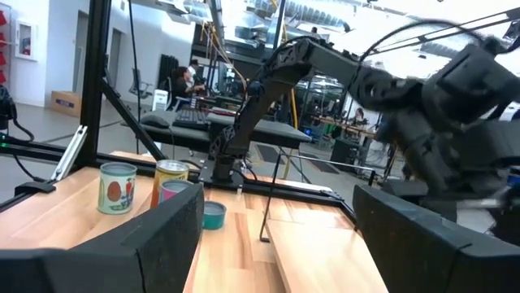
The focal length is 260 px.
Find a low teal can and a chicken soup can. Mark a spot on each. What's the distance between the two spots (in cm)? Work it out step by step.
Low teal can: at (214, 218), depth: about 52.6 cm
Chicken soup can: at (118, 172), depth: about 50.1 cm
Offset across the image: about 20.3 cm
Depth offset = 52.6 - 50.1 = 2.5 cm
Distance = sqrt(offset across the image^2 + depth offset^2) = sqrt(20.3^2 + 2.5^2) = 20.5 cm
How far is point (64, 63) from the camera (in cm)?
443.2
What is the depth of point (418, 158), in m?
0.29
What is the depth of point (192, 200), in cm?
8.9
